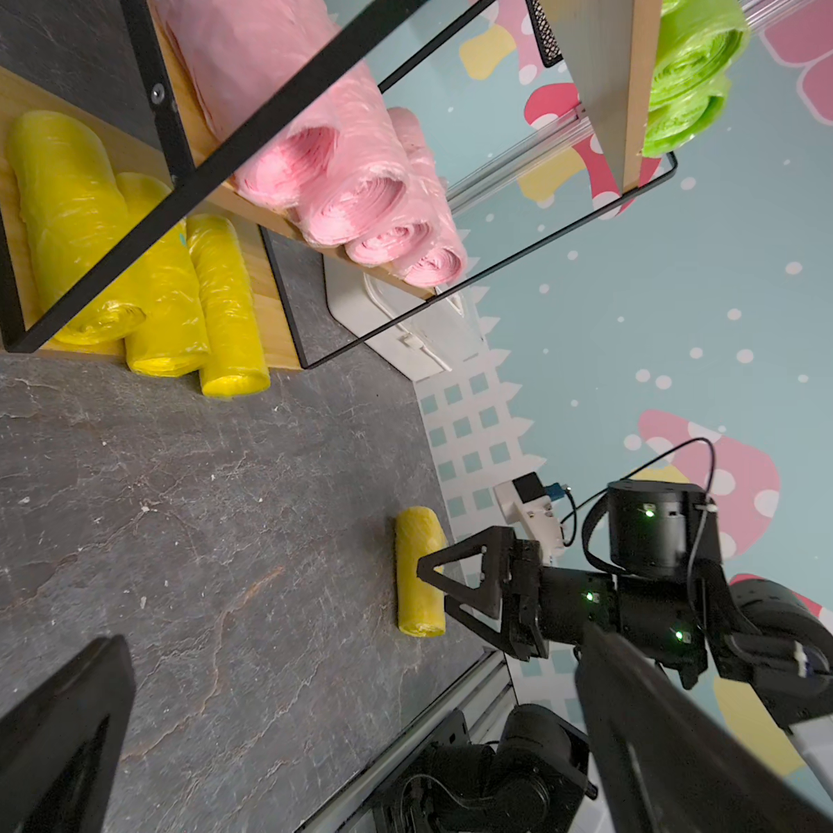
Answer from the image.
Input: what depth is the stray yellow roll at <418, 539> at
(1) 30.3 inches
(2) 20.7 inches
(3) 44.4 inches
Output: 2
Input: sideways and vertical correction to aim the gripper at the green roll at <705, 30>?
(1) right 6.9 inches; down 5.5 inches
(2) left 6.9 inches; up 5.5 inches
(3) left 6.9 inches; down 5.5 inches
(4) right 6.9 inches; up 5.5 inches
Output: 4
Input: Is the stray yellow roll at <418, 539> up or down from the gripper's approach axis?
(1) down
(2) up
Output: 1
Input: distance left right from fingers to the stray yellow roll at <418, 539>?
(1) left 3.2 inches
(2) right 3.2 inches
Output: 2
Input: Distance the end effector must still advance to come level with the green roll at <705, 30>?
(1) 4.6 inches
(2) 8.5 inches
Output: 2
